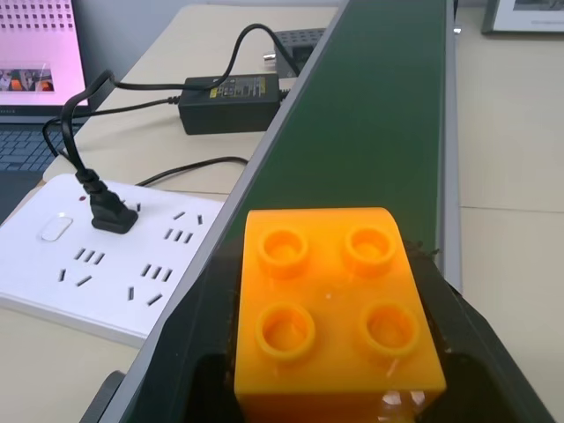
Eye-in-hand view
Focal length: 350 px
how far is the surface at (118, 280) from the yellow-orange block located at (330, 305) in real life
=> 174 millimetres
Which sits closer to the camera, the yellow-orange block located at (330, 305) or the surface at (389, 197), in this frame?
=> the yellow-orange block located at (330, 305)
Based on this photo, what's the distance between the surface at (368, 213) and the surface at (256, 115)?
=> 274 millimetres
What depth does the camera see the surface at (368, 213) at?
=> 76 millimetres
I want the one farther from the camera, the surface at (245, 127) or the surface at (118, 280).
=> the surface at (245, 127)
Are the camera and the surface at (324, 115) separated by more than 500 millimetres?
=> no
